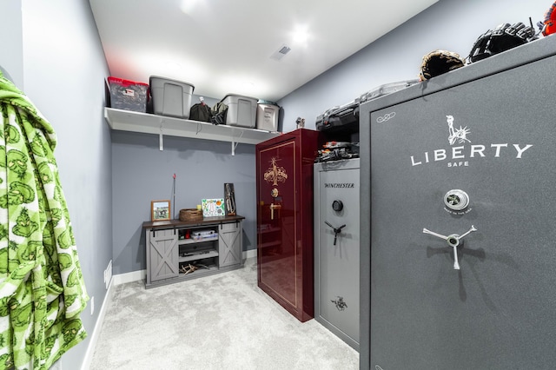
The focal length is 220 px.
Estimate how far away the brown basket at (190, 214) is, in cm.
323.8
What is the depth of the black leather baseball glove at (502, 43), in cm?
93.9
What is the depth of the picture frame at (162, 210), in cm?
327.3
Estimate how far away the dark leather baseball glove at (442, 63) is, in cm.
104.1
